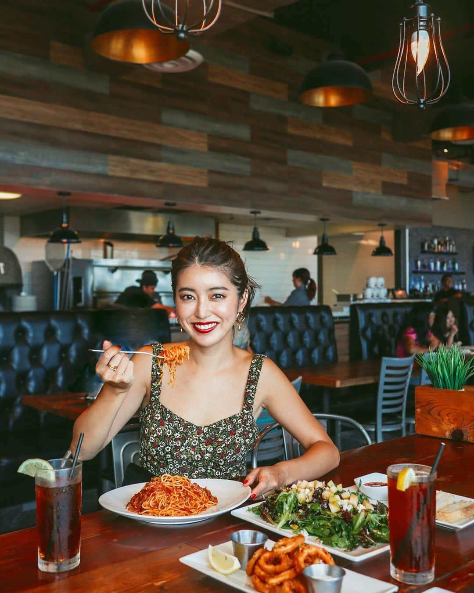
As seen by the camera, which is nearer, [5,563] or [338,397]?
[5,563]

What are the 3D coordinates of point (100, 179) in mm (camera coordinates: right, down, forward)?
(-1195, -1022, 5520)

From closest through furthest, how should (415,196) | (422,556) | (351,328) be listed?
(422,556) < (351,328) < (415,196)

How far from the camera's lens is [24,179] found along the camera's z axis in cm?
507

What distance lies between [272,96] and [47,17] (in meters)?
2.57

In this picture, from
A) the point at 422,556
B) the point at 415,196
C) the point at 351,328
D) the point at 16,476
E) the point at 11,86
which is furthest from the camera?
the point at 415,196

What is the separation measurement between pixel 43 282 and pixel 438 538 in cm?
884

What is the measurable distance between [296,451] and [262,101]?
5.17 meters

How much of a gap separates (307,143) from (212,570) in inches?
260

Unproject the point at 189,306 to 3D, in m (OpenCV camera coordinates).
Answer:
(-0.14, 0.03, 1.87)

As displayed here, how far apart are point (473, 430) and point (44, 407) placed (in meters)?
2.09

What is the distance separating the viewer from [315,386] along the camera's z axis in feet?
17.7

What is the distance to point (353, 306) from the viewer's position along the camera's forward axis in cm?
618

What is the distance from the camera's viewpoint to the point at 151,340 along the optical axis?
438cm

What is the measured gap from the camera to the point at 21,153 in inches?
198

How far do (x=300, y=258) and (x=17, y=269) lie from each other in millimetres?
5982

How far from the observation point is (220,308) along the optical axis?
1.88 m

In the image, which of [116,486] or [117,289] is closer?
[116,486]

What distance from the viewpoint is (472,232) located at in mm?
13086

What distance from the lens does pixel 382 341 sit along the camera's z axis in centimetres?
635

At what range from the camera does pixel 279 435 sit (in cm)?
319

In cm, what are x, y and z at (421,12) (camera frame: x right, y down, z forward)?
(54, -83, 185)

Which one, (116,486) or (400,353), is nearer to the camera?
(116,486)
